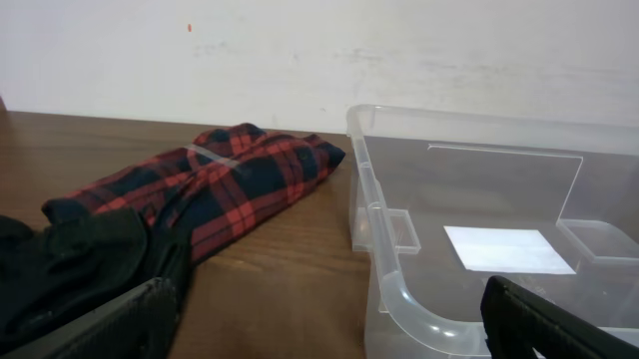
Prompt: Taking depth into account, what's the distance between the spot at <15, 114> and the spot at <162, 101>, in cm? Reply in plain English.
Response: A straight line from the spot at <15, 114> to the spot at <162, 101> would be 25.9 centimetres long.

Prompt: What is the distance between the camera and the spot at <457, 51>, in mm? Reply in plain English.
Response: The distance from the camera to the spot at <457, 51> is 563 millimetres.

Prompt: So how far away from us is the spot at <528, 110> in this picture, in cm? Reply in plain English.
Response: The spot at <528, 110> is at a depth of 62.4 centimetres.

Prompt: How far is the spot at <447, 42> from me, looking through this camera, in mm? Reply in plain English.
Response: The distance between the lens and the spot at <447, 42> is 556 millimetres.

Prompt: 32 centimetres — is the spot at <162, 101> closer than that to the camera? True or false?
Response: false

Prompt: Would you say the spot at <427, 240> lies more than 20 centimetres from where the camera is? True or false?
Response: true

